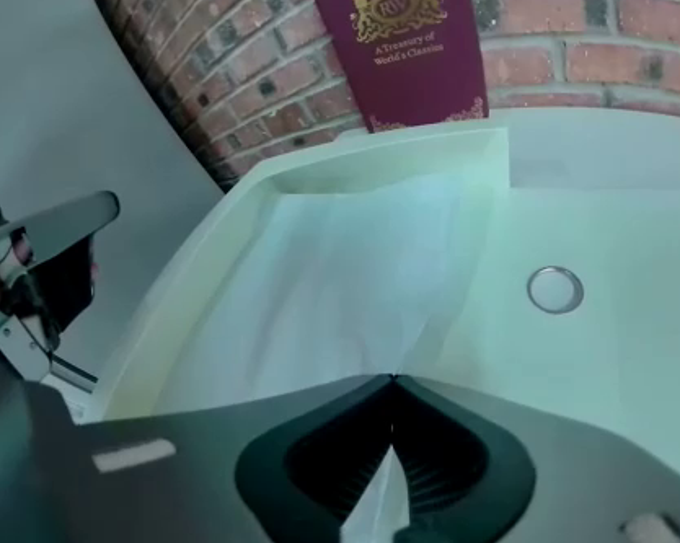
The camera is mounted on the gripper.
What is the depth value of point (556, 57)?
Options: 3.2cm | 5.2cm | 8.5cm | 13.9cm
13.9cm

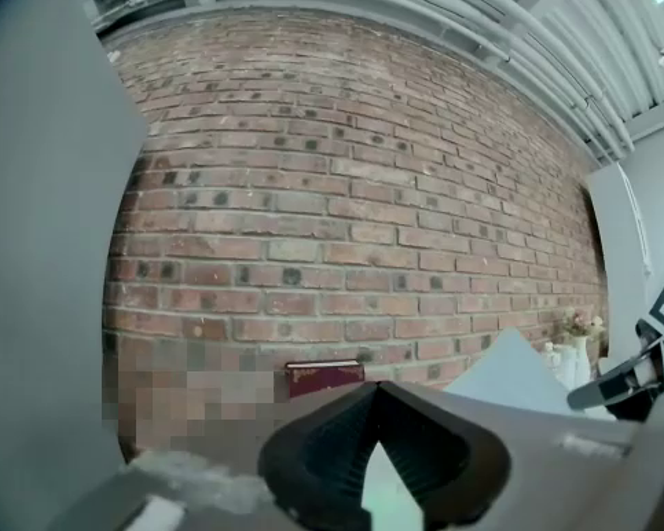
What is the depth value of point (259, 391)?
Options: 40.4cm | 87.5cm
40.4cm

